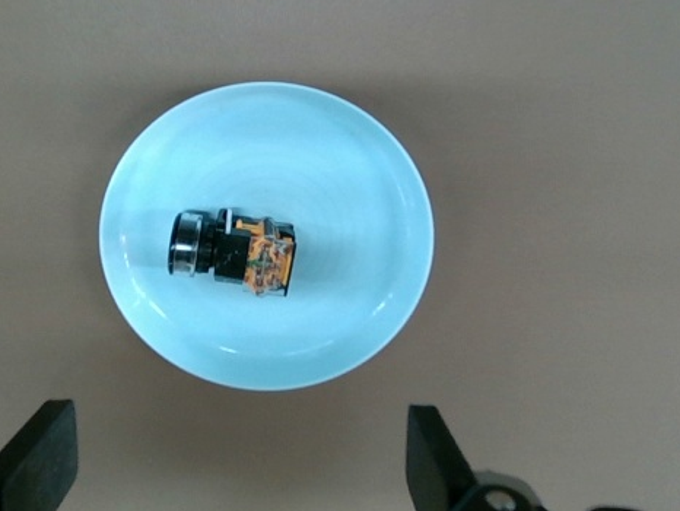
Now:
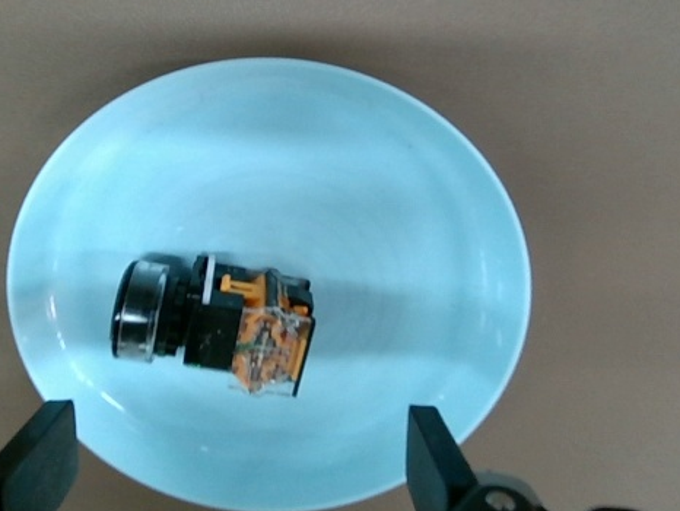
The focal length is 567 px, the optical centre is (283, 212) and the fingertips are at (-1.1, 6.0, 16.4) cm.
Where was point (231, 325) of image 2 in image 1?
[243, 247]
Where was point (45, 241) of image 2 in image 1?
[122, 204]
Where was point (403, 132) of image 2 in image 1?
[353, 131]
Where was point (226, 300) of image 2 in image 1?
[240, 232]
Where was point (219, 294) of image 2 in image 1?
[235, 229]
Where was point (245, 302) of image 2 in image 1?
[252, 234]
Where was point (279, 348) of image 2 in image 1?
[274, 263]
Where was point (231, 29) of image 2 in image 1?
[238, 65]
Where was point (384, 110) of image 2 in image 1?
[340, 116]
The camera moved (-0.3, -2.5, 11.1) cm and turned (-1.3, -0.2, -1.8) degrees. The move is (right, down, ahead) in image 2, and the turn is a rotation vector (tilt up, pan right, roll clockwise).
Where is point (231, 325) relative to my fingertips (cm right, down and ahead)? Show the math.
Match in image 1: (243, 247)
Lens distortion: small
Corrected for the turn = (243, 247) rotated by (1.3, 0.2, 1.8) degrees = (244, 233)
Disparity in y = 233 − 325 = -92 px
Pixels from centre = 233 − 212 = 21 px
Depth = (focal length × move down − pixels from centre × move ahead) / disparity = (567 × (-2.5) − 21 × 11.1) / (-92) = (-1417.5 − 233.1) / (-92) = -1650.6 / (-92) = 17.9 cm
Right of the camera = (x − centre x) × depth / focal length = (231 − 283) × 17.9 / 567 = -1.6 cm
Down from the camera = (y − centre y) × depth / focal length = (325 − 212) × 17.9 / 567 = 3.6 cm
Offset = (right, down, depth) − fingertips = (-1.6, 3.6, 17.9) − (-1.1, 6.0, 16.4) = (-0.5, -2.4, 1.5) cm
Between the fingers? no
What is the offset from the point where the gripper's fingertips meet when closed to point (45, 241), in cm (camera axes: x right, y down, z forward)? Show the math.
Match in image 1: (122, 204)
Lens distortion: small
Corrected for the turn = (122, 204) rotated by (1.3, 0.2, 1.8) degrees = (125, 186)
Disparity in x = 125 − 45 = 80 px
Pixels from centre = 125 − 283 = -158 px
Depth = (focal length × move right − pixels from centre × move ahead) / disparity = (567 × (-0.3) − (-158) × 11.1) / 80 = (-170.1 − (-1753.8)) / 80 = 1583.7 / 80 = 19.8 cm
Right of the camera = (x − centre x) × depth / focal length = (45 − 283) × 19.8 / 567 = -8.3 cm
Down from the camera = (y − centre y) × depth / focal length = (241 − 212) × 19.8 / 567 = 1.0 cm
Offset = (right, down, depth) − fingertips = (-8.3, 1.0, 19.8) − (-1.1, 6.0, 16.4) = (-7.2, -5.0, 3.4) cm
Between the fingers? no
